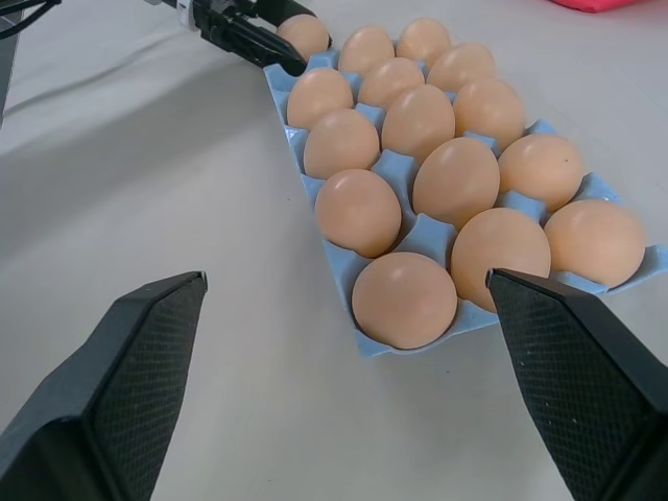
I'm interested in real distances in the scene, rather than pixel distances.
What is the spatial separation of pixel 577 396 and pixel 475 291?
0.313ft

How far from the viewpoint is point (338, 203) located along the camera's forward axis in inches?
7.11

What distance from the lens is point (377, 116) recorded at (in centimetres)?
23.6

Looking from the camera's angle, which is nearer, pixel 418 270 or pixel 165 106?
pixel 418 270

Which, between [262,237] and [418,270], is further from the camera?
[262,237]

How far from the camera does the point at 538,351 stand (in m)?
0.080

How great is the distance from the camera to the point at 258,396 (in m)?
0.167

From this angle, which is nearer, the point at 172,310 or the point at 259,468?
the point at 172,310

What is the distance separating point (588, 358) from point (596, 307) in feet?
0.037

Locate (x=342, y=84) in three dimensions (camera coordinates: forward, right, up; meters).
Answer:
(0.247, 0.009, 0.100)

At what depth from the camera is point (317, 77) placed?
0.796ft

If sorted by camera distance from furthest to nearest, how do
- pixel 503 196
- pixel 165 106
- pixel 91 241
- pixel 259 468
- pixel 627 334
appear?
pixel 165 106
pixel 91 241
pixel 503 196
pixel 259 468
pixel 627 334

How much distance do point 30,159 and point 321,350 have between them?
26.8 centimetres

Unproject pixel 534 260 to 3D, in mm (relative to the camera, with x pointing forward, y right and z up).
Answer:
(159, 80, -4)

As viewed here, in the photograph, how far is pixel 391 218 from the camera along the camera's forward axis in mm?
181

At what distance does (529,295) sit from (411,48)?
252 mm

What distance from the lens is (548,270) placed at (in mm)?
161

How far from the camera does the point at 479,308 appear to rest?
15.7 cm

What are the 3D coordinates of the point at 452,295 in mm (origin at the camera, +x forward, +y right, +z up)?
(153, 46, -17)

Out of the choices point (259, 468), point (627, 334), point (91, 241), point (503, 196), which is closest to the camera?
point (627, 334)

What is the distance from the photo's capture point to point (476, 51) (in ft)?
0.820

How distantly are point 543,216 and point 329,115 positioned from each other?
0.116m

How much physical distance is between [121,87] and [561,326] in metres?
0.390
